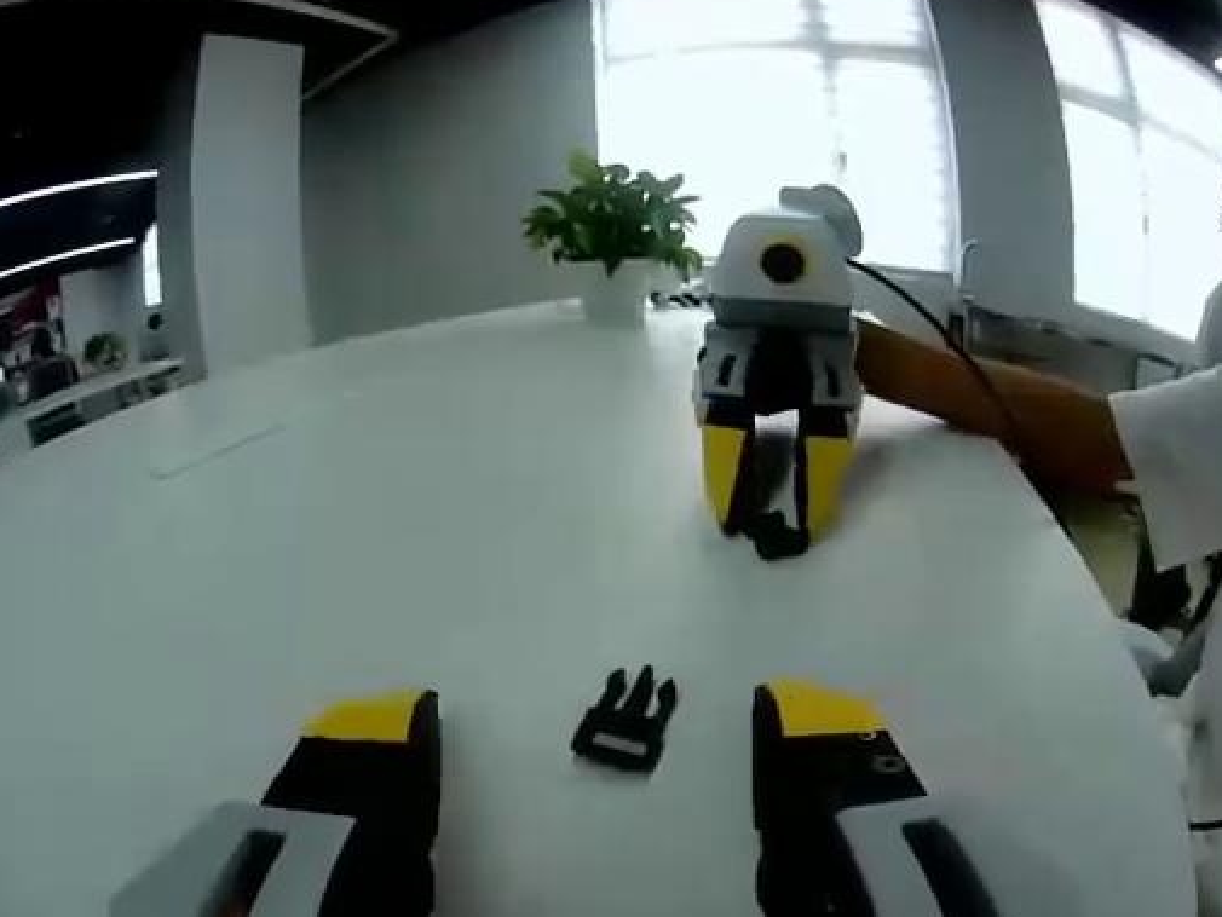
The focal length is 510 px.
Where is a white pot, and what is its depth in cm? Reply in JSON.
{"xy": [613, 296], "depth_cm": 95.2}
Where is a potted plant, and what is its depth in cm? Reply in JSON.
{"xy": [618, 223], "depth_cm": 92.8}
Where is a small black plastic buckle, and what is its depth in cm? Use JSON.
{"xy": [618, 736], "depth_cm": 11.1}
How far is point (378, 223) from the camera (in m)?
2.757
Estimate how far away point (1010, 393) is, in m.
0.275
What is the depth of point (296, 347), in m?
2.850
